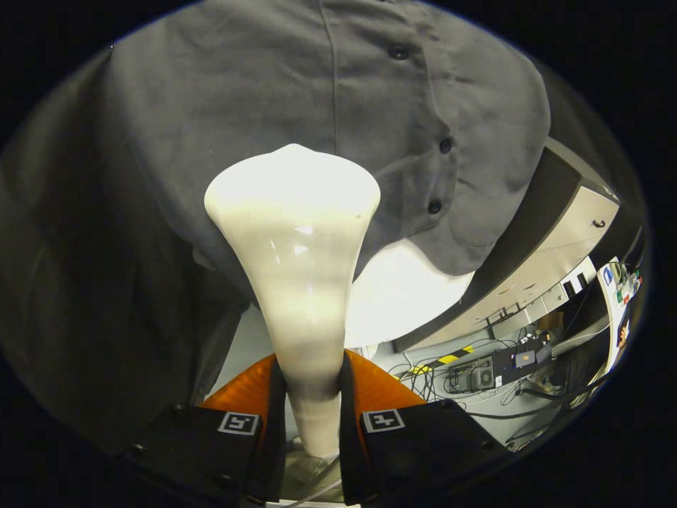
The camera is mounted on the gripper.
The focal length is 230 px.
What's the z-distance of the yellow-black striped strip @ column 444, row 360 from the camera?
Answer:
1088 mm
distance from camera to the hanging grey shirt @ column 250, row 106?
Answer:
125 mm
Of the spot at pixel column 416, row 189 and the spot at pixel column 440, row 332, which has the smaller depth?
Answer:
the spot at pixel column 416, row 189
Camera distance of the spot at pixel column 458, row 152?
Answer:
180 mm
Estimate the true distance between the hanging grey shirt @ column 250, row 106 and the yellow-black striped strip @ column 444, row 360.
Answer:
1428 mm
